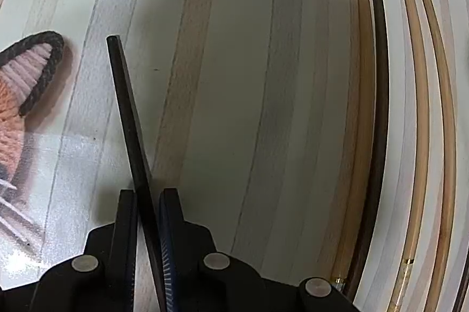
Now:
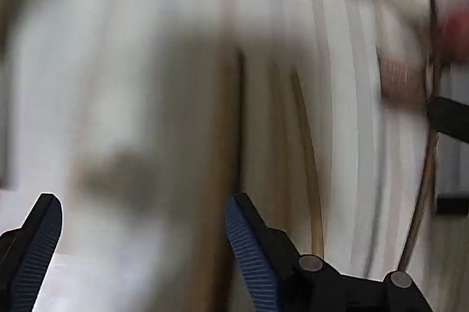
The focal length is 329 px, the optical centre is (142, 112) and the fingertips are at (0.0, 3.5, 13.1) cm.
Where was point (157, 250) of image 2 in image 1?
[303, 142]
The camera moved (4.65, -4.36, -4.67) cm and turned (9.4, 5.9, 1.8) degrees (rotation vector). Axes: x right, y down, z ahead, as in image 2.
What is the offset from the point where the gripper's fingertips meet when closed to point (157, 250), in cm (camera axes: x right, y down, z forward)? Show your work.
Same point in image 1: (303, 142)
Lens distortion: too large to triangulate
Depth by eye ≈ 17.8 cm
Right of the camera ≈ 0.8 cm
Down from the camera ≈ 8.0 cm
Offset = (right, down, depth) - fingertips = (0.8, 8.0, 17.8) - (0.0, 3.5, 13.1) = (0.8, 4.5, 4.7) cm
Between the fingers? no
